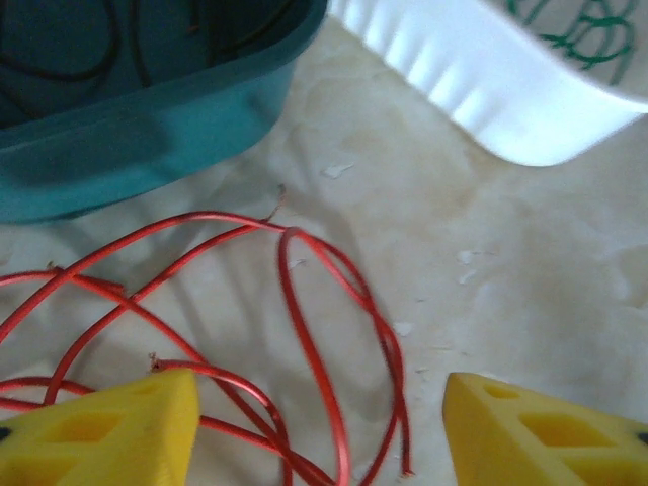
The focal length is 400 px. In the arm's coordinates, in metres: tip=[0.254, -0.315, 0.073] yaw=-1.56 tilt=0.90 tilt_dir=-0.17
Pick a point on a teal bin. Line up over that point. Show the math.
Teal bin: pixel (129, 139)
Spot straight below the gripper: (285, 404)
Error right in the image ~ -0.056 m
Error up in the image ~ 0.069 m
Image right, in the arm's axes = (cos(yaw), sin(yaw)) = (cos(-1.56), sin(-1.56)) = (0.011, -1.000)
Image up, in the arm's axes = (-sin(yaw), cos(yaw)) = (1.000, 0.011)
Move = error right * image right + error up * image up = -0.056 * (0.011, -1.000) + 0.069 * (1.000, 0.011) = (0.068, 0.057) m
Goal = tip + move = (0.254, -0.315) + (0.068, 0.057) = (0.322, -0.258) m
Distance to move = sqrt(0.068**2 + 0.057**2) = 0.089 m
Lined up to begin with (within 0.02 m)? 0.089 >= 0.02, so no
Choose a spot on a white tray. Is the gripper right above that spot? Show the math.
White tray: pixel (530, 103)
Spot straight below the gripper: (285, 404)
Error right in the image ~ 0.091 m
Error up in the image ~ 0.115 m
Image right, in the arm's axes = (cos(yaw), sin(yaw)) = (cos(-1.56), sin(-1.56)) = (0.011, -1.000)
Image up, in the arm's axes = (-sin(yaw), cos(yaw)) = (1.000, 0.011)
Move = error right * image right + error up * image up = 0.091 * (0.011, -1.000) + 0.115 * (1.000, 0.011) = (0.116, -0.090) m
Goal = tip + move = (0.254, -0.315) + (0.116, -0.090) = (0.370, -0.405) m
Distance to move = sqrt(0.116**2 + (-0.090)**2) = 0.147 m
Lined up (within 0.02 m)? 0.147 >= 0.02, so no
